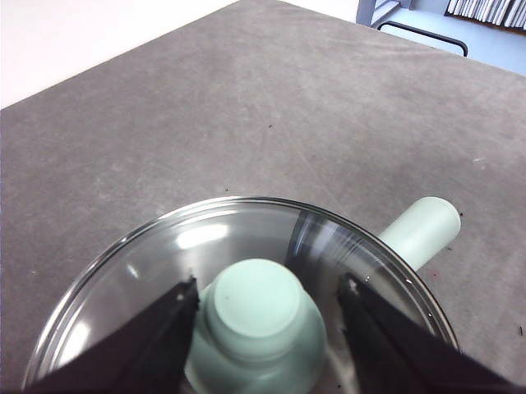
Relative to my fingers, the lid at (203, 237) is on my left.
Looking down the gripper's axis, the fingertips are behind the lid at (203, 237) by 6.3 cm.
